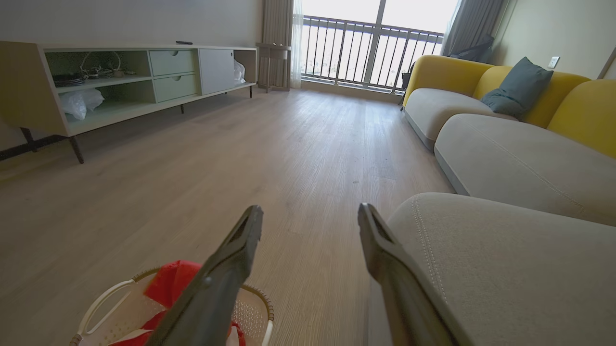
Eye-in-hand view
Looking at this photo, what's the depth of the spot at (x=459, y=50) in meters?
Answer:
2.89 m.
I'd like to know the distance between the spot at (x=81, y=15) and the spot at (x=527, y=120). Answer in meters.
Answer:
2.55 m.
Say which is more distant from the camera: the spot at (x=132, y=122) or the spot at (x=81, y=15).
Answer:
The spot at (x=132, y=122).
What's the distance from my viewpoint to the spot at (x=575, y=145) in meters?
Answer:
0.89 m.
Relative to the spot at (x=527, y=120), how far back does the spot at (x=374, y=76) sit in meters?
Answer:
2.09 m.
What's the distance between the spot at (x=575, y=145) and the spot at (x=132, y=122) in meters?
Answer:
2.39 m.
